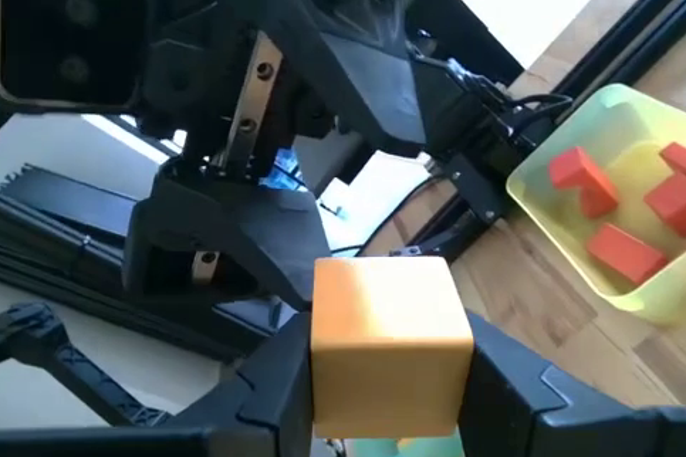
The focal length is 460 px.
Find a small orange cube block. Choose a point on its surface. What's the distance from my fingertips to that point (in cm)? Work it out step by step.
Where the fingertips would meet: at (377, 331), depth ≈ 10.9 cm
Small orange cube block: at (389, 344), depth ≈ 8.7 cm
Forward = object depth - fingertip depth = 8.7 - 10.9 = -2.2 cm
Right of the fingertips ≈ 0.0 cm
Down from the fingertips ≈ -0.1 cm
Total distance = √(forward² + right² + down²) = √((-2.2)² + 0.0² + (-0.1)²) = 2.2 cm
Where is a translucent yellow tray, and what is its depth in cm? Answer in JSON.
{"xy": [638, 209], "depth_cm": 39.3}
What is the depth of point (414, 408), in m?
0.093
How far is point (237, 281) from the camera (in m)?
0.175
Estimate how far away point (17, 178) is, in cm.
278.2
